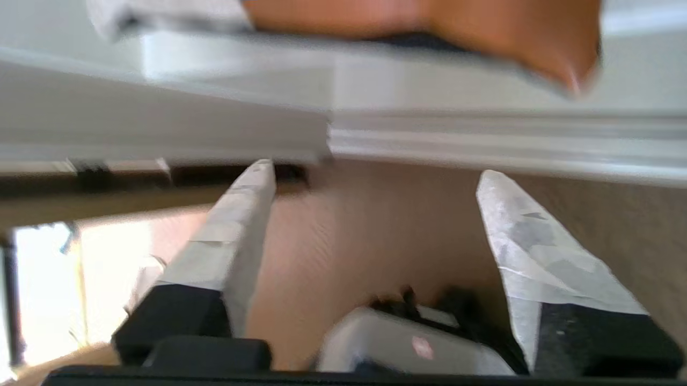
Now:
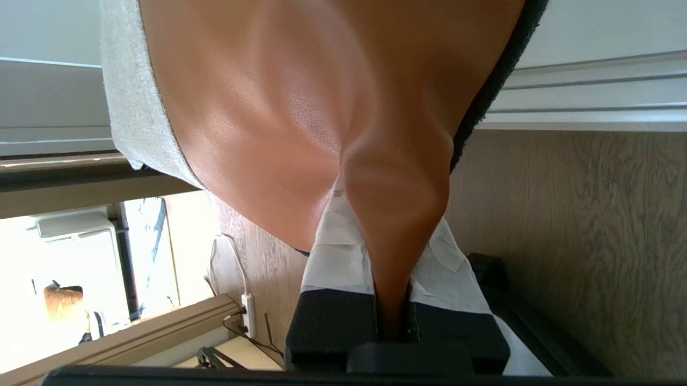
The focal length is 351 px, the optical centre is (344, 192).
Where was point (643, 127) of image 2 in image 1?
[612, 175]
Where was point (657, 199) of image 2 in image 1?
[617, 239]
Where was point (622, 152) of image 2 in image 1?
[588, 196]
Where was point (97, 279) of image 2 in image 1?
out of view
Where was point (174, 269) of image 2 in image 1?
[81, 299]
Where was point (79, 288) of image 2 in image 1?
out of view
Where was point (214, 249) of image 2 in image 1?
[140, 278]
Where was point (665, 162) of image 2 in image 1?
[623, 206]
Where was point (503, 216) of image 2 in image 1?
[477, 250]
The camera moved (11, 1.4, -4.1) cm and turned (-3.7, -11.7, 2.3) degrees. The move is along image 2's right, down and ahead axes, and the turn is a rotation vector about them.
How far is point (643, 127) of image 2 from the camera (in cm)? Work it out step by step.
Match in image 1: (612, 175)
Lens distortion: small
With the camera's turn undone = (612, 175) rotated by (3.7, 11.7, -2.3) degrees = (750, 131)
Parallax in x = 750 − 643 = 107 px
Pixels from centre = 750 − 344 = 406 px
Depth = (focal length × move right − pixels from centre × move ahead) / parallax = (351 × 11 − 406 × (-4.1)) / 107 = (3861 − (-1664.6)) / 107 = 5525.6 / 107 = 51.6 cm
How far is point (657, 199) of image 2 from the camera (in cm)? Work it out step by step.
Match in image 1: (617, 239)
Lens distortion: small
With the camera's turn undone = (617, 239) rotated by (3.7, 11.7, -2.3) degrees = (755, 209)
Parallax in x = 755 − 657 = 98 px
Pixels from centre = 755 − 344 = 411 px
Depth = (focal length × move right − pixels from centre × move ahead) / parallax = (351 × 11 − 411 × (-4.1)) / 98 = (3861 − (-1685.1)) / 98 = 5546.1 / 98 = 56.6 cm
